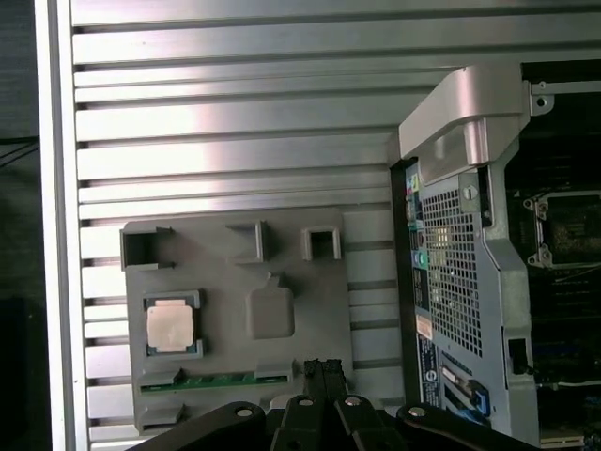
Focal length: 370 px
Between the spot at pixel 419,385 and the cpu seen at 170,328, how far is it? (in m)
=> 0.25 metres
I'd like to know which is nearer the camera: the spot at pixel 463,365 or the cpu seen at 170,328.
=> the spot at pixel 463,365
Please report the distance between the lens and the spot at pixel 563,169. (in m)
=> 0.36 metres
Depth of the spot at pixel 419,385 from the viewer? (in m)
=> 0.36 metres
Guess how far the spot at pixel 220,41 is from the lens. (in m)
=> 0.38 metres
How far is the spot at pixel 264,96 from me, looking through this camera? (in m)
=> 0.38 metres
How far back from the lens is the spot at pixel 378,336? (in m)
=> 0.38 metres
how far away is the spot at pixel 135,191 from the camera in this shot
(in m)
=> 0.38 metres
